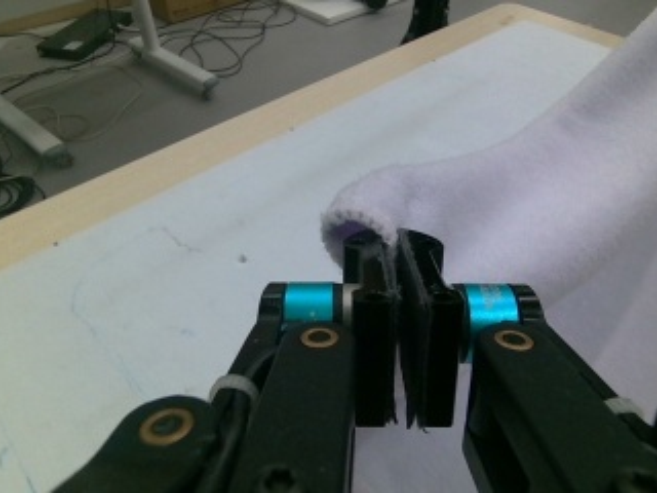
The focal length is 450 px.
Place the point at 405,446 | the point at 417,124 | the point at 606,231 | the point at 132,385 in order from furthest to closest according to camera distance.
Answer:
the point at 417,124 > the point at 132,385 > the point at 405,446 > the point at 606,231

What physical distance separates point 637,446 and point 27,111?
1960 mm

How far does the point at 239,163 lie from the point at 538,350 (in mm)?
316

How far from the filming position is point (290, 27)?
2.114 m

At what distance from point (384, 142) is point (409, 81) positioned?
0.120 metres

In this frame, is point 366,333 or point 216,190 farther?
point 216,190

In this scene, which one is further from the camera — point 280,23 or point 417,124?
point 280,23

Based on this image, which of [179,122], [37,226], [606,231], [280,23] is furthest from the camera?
[280,23]

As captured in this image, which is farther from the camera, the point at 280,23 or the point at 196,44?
the point at 280,23

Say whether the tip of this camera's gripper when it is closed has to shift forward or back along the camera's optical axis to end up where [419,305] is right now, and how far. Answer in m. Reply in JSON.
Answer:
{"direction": "back", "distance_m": 0.030}

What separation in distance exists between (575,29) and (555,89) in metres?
0.183

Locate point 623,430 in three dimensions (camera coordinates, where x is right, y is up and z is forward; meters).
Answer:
(0.036, -0.022, 0.052)

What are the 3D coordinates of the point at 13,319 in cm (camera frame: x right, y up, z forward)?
(-17.7, -4.1, 25.6)

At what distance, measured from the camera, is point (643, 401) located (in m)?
0.219

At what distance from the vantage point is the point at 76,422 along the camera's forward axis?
0.215m

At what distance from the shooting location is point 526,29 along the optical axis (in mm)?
558

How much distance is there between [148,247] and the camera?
29.4cm

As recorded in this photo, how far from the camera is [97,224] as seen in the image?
30.9 cm

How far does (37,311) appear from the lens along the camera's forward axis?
0.260 m

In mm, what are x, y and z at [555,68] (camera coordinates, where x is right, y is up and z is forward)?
(252, 198, 484)

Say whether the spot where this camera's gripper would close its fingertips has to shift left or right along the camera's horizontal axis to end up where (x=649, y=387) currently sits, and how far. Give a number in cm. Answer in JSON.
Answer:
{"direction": "right", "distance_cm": 15.4}

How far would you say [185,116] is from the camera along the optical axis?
1585 mm

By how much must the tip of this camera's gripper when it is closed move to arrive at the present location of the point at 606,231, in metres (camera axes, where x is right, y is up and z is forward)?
(0.099, 0.014, 0.063)

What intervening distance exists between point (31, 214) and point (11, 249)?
0.034m

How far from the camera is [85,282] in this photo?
10.80 inches

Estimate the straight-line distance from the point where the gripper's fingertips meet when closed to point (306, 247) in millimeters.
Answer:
182

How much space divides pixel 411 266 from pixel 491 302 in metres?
0.018
